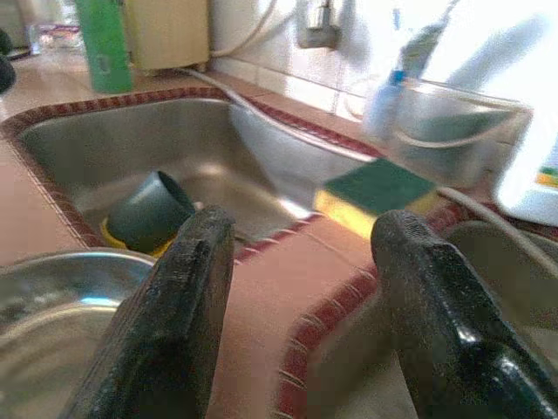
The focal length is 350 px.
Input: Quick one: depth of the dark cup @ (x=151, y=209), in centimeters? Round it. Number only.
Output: 41
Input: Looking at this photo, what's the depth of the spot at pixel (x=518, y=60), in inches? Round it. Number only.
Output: 14
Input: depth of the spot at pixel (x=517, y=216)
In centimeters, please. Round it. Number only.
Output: 32
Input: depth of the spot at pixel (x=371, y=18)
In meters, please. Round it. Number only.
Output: 0.46
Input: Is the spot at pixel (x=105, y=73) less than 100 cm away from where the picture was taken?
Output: yep
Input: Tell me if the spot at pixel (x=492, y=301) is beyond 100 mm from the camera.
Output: nope
